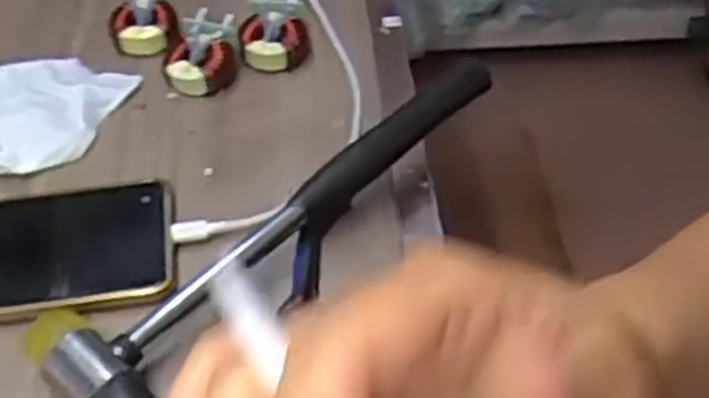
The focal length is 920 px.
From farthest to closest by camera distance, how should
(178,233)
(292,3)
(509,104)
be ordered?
(509,104) > (292,3) > (178,233)

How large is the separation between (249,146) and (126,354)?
16.1 cm

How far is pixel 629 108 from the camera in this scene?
1.62 meters

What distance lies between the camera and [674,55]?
166.6 cm

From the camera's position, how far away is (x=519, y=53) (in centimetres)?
164.1

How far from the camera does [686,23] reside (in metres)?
1.66

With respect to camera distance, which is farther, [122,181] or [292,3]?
[292,3]

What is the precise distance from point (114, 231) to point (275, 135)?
242 mm

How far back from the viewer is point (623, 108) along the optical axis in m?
1.61

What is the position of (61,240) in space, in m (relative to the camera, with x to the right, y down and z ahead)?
(-0.224, 0.032, 0.696)

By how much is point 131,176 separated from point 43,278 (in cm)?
27.4

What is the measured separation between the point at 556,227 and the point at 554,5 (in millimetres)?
402

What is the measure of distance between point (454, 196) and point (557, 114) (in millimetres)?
263

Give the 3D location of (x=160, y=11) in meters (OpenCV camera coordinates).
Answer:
(-0.124, -0.119, 0.571)

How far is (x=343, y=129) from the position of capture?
0.51 metres

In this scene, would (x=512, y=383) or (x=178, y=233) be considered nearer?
(x=512, y=383)

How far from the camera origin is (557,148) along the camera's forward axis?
1.51 metres

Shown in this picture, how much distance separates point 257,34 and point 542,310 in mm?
390

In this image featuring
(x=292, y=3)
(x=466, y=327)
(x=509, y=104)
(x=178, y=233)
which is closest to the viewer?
(x=466, y=327)

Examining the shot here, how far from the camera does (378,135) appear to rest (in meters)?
0.46

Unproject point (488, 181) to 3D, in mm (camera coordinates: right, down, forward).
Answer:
(206, -29, 1438)

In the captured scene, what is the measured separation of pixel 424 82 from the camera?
1.62 m
